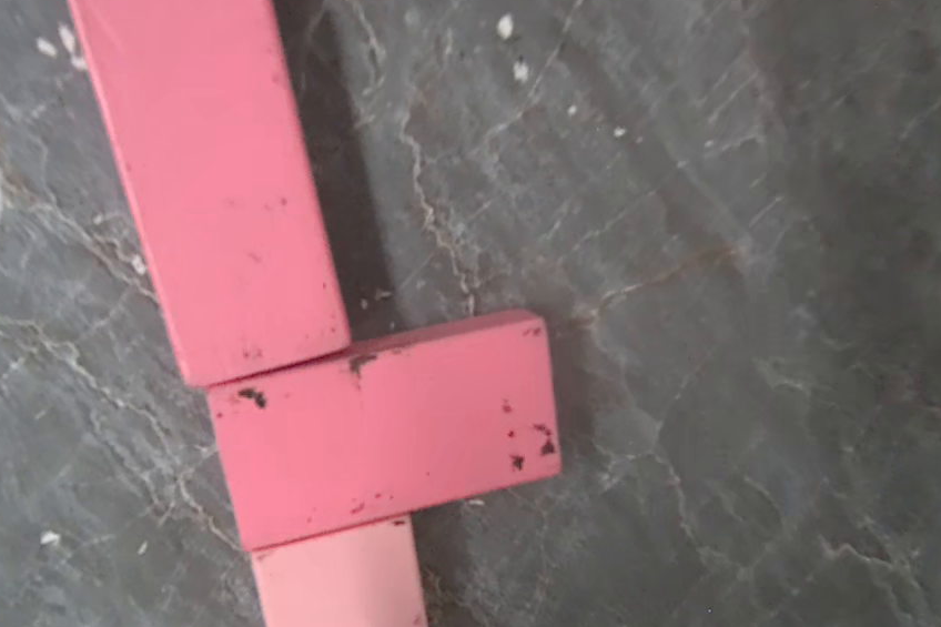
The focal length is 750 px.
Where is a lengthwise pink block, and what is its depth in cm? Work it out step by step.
Location: (171, 9)
Opposite edges: (122, 178), (301, 134)
Span in the image = √((301 - 122)² + (178 - 134)²) = 184 px
Actual span ≈ 2.7 cm
Depth = focal length · actual span / span in the image = 750 · 2.7 / 184 = 11.0 cm
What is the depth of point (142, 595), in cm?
14.2
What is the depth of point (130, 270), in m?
0.128
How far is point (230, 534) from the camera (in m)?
0.143
